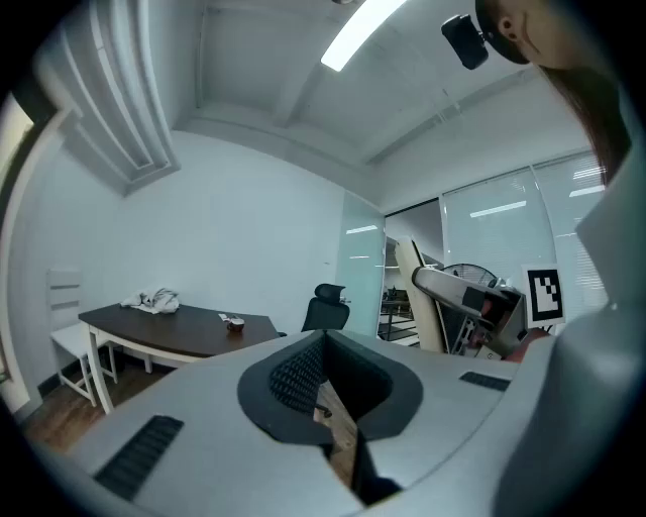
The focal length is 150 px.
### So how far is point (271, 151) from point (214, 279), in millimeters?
Just about 1953 mm.

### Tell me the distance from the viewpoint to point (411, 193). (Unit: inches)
It's 94.1 in away.

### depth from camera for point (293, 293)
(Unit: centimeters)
Depth: 173.6 cm.

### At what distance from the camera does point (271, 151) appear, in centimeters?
The depth is 197.1 cm.

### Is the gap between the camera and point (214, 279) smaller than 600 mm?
no

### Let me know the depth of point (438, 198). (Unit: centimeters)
Close to 191.8 cm.

